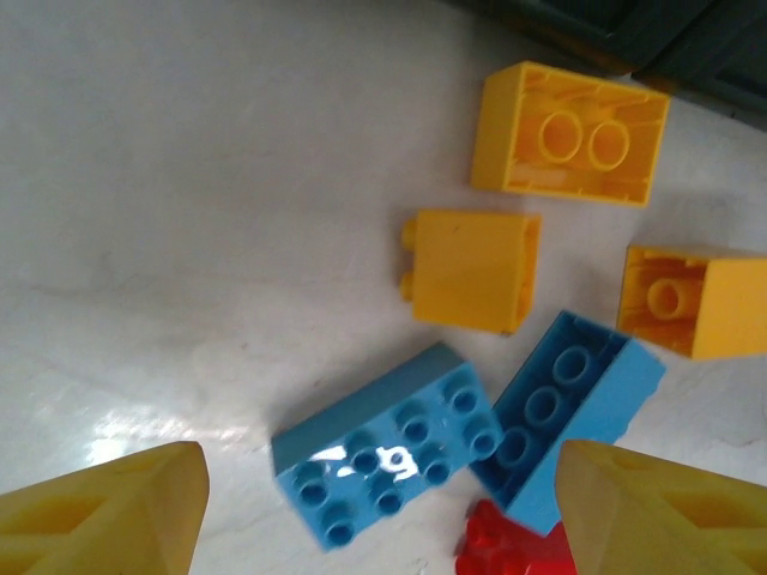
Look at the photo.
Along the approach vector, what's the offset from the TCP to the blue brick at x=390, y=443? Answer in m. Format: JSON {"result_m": 0.032}
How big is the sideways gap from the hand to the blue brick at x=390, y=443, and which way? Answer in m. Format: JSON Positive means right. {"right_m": 0.003}
